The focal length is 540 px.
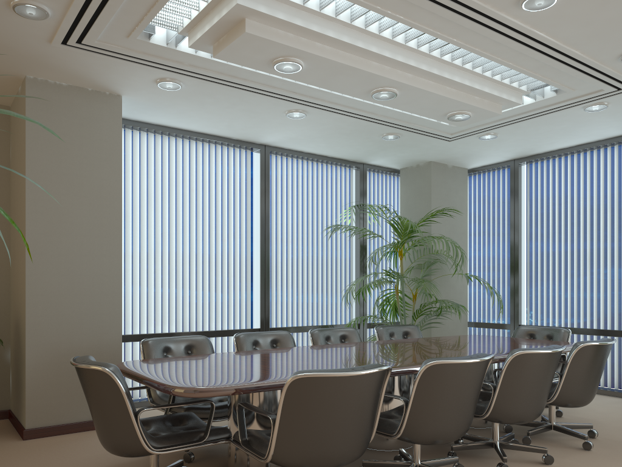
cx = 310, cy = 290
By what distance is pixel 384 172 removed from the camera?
7856 mm

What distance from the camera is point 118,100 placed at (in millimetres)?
4924

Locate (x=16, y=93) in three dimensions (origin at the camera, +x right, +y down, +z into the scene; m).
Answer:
(-2.69, -1.79, 4.89)

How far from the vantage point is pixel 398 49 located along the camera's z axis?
3947 mm

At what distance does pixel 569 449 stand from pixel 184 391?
10.3 ft

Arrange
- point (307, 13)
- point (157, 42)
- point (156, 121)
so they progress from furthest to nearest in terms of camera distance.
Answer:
point (156, 121) > point (157, 42) > point (307, 13)

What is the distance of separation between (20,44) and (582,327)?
6564 millimetres

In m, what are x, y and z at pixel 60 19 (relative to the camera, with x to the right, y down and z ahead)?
(-1.66, -1.80, 3.56)

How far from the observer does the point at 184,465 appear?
12.5ft

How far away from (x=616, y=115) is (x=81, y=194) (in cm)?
530

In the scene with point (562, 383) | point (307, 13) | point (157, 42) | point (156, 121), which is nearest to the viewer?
point (307, 13)

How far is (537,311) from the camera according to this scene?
7.23 m

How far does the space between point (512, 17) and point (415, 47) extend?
715mm

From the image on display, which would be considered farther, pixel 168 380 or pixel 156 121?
pixel 156 121

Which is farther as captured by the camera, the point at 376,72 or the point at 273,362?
the point at 376,72

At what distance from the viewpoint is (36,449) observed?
421 centimetres

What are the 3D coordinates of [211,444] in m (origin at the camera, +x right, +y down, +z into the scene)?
(-0.57, 0.89, 3.10)

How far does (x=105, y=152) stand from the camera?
15.9ft

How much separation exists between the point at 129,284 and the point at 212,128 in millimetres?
1935

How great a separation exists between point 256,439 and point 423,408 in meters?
0.98

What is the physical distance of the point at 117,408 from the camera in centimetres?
285

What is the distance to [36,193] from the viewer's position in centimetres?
452

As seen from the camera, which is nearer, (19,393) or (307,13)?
(307,13)
